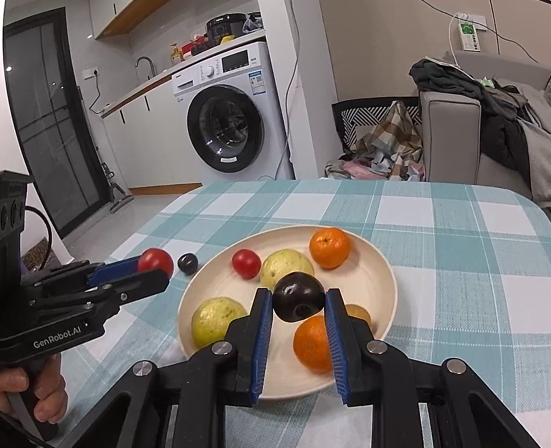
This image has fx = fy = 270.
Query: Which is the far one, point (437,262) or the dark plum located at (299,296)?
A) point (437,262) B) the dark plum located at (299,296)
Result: A
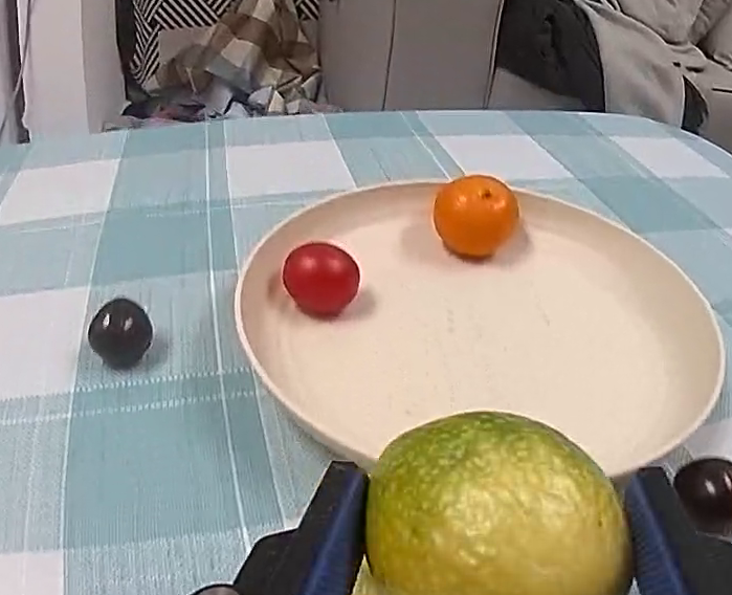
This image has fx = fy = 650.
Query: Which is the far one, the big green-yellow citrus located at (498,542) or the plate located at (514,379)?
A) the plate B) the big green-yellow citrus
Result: A
